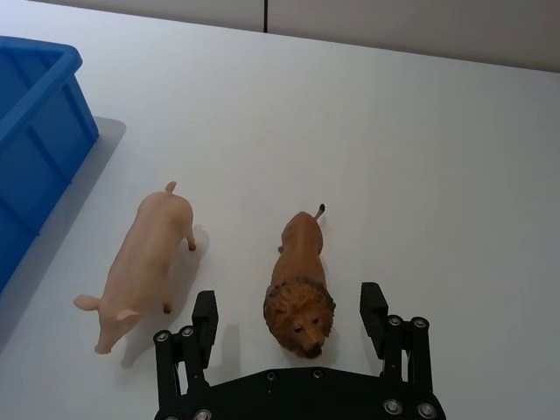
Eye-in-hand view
<question>Please report the distance between the lens and the spot at pixel (291, 53).</question>
<answer>38.9 centimeters.</answer>
<question>depth of the pig seen at (144, 263)</question>
<answer>17.8 centimeters.</answer>
<question>Camera-to-spot at pixel (136, 95) range?</question>
<answer>33.3 centimeters.</answer>
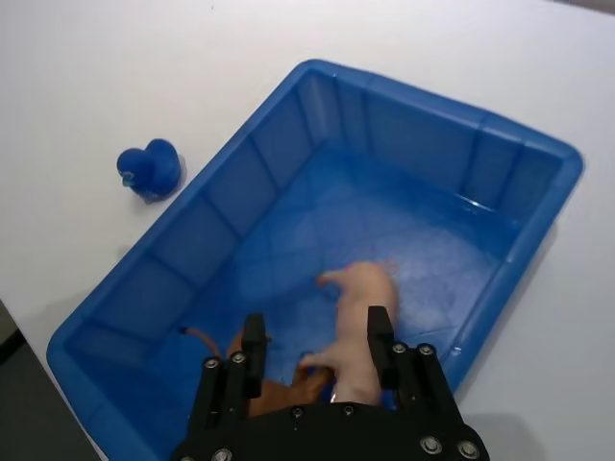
<question>Please report the distance between the lens and the spot at pixel (63, 173).</question>
<answer>36.3 centimeters.</answer>
<question>depth of the spot at pixel (196, 268)</question>
<answer>25.0 centimeters.</answer>
<question>Camera-to-spot at pixel (537, 341) range?</question>
<answer>21.2 centimeters.</answer>
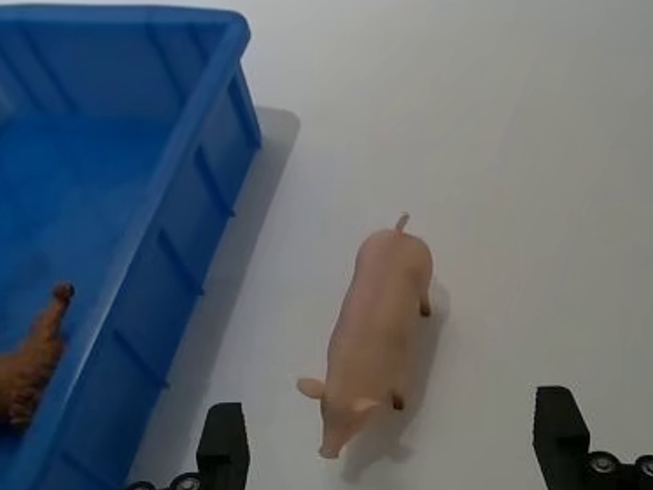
<question>Please report the distance between the lens and the spot at pixel (60, 434).</question>
<answer>21.9 centimeters.</answer>
<question>depth of the spot at pixel (496, 343)</question>
<answer>29.1 centimeters.</answer>
<question>Camera-to-box seen at (77, 14) range?</question>
<answer>35.5 centimeters.</answer>
